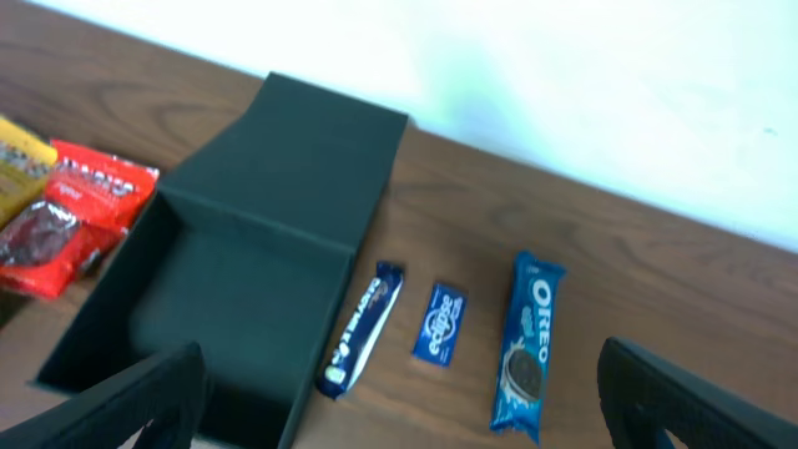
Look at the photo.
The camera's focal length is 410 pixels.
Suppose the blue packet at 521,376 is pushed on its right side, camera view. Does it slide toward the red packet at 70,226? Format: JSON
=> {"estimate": "yes"}
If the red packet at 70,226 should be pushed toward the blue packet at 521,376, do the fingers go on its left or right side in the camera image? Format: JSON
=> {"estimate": "left"}
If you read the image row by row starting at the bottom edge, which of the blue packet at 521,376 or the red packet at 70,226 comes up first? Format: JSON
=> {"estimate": "the blue packet"}
